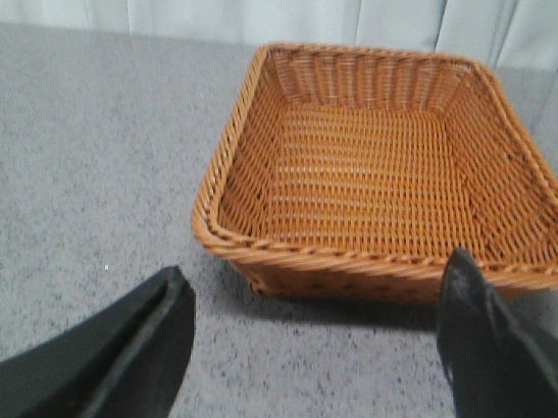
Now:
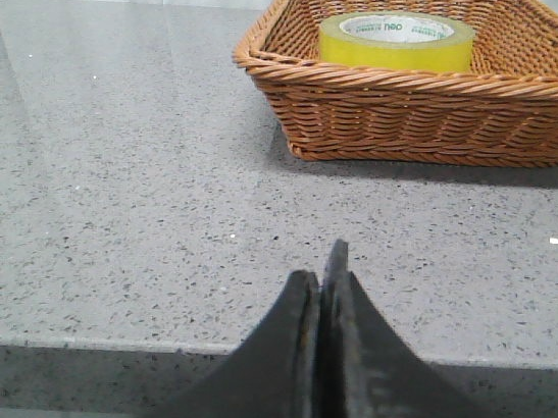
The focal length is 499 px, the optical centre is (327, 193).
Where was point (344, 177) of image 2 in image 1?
[298, 323]
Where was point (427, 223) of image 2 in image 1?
[372, 393]
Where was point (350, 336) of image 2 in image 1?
on the gripper
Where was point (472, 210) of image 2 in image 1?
[415, 371]
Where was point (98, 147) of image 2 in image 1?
[58, 281]
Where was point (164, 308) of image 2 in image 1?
out of view
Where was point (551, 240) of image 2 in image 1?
hidden
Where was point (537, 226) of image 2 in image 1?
hidden
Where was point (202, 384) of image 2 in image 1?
on the gripper
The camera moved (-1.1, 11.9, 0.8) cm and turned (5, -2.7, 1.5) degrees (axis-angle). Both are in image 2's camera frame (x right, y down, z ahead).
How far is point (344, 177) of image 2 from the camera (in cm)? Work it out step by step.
In image 1: (298, 323)
Lens distortion: small
Without the rotation = (298, 323) rotated by (-5, 2.7, -1.5) degrees = (325, 371)
Shift in y = 371 − 177 = 194 px
Pixels from centre = 371 − 193 = 178 px
Depth = (focal length × move down − pixels from centre × move ahead) ÷ shift = (499 × 11.9 − 178 × 0.8) ÷ 194 = (5938.1 − 142.4) ÷ 194 = 5795.7 ÷ 194 = 29.9 cm
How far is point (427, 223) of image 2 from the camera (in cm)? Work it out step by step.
In image 1: (372, 393)
Lens distortion: small
Without the rotation = (372, 393) rotated by (-5, 2.7, -1.5) degrees = (404, 445)
Shift in y = 445 − 223 = 222 px
Pixels from centre = 445 − 193 = 252 px
Depth = (focal length × move down − pixels from centre × move ahead) ÷ shift = (499 × 11.9 − 252 × 0.8) ÷ 222 = (5938.1 − 201.6) ÷ 222 = 5736.5 ÷ 222 = 25.8 cm
